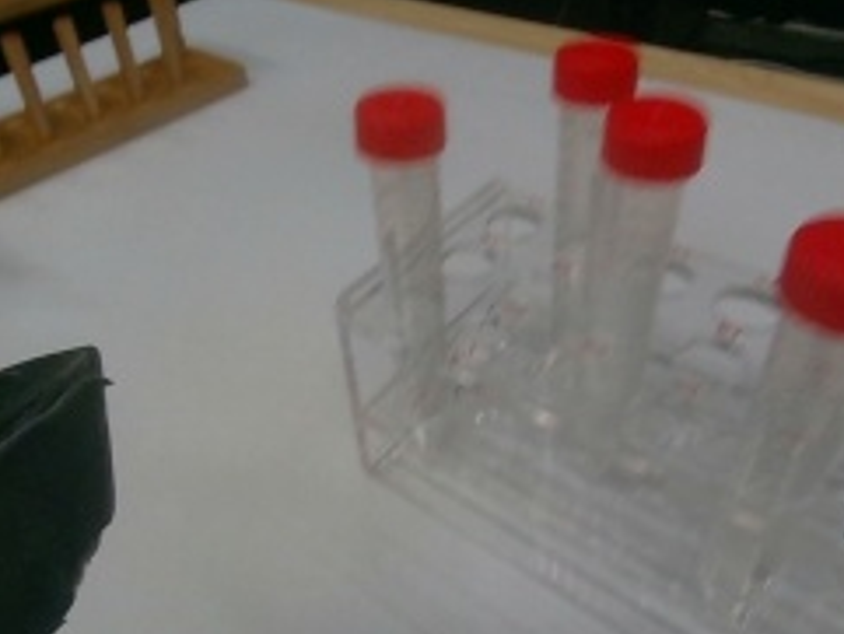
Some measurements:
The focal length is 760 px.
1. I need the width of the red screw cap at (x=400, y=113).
Approximately 1.9 cm
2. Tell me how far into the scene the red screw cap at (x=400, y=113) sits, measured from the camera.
Approximately 16.6 cm
